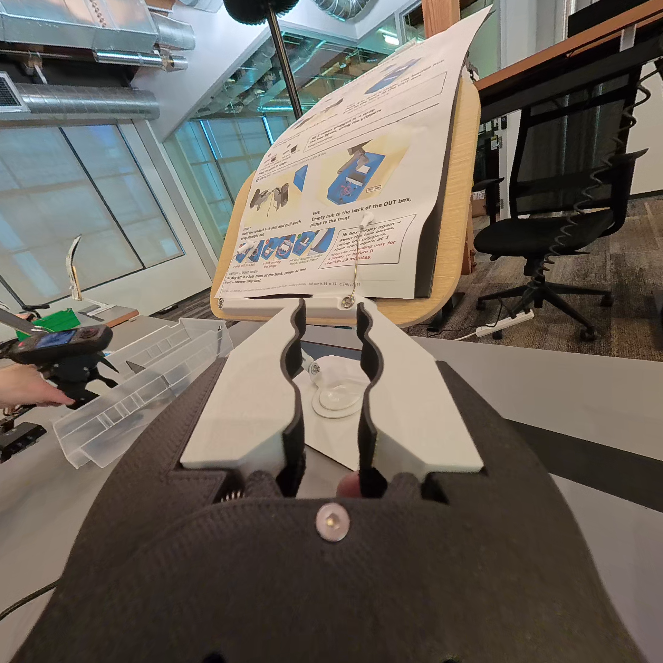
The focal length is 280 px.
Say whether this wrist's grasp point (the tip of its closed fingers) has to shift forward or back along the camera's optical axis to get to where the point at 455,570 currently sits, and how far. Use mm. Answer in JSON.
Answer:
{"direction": "back", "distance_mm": 108}

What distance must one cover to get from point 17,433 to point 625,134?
2.40 meters

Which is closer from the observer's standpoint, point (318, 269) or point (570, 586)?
point (570, 586)

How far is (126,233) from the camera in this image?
444.2 centimetres

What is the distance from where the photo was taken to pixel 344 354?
1.657ft

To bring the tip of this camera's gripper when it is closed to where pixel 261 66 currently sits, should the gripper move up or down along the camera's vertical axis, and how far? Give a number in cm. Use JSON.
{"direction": "up", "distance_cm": 356.4}

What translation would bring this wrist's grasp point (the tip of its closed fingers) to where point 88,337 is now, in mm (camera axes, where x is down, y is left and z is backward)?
(24, 362, -262)

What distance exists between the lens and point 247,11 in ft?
4.54

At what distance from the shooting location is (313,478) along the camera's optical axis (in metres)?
0.30

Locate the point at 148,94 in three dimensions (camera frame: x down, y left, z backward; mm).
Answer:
(-3284, 2529, -3848)

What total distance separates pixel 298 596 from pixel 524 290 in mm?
1968

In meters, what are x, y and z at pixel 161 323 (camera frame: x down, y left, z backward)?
(-0.041, 0.829, -1.359)

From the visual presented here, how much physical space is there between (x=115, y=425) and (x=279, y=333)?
1.518 feet

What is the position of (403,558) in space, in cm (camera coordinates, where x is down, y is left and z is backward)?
(3.7, -1.2, -4.5)

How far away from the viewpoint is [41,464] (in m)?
0.47

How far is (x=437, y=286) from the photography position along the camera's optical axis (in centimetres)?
20.8

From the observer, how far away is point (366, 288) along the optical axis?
0.23m

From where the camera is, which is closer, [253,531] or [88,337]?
[253,531]

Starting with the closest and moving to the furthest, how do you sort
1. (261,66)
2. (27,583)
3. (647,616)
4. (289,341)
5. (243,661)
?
(243,661) → (289,341) → (647,616) → (27,583) → (261,66)

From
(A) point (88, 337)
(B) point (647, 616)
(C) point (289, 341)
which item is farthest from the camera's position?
(A) point (88, 337)

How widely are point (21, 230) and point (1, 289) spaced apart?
31.73 inches

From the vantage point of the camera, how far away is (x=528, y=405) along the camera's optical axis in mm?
301

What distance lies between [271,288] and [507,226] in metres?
1.70

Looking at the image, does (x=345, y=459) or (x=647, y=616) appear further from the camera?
(x=345, y=459)

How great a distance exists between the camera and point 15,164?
3520mm

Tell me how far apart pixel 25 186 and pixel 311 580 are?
5669 mm

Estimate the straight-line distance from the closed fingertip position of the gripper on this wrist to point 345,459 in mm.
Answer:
216
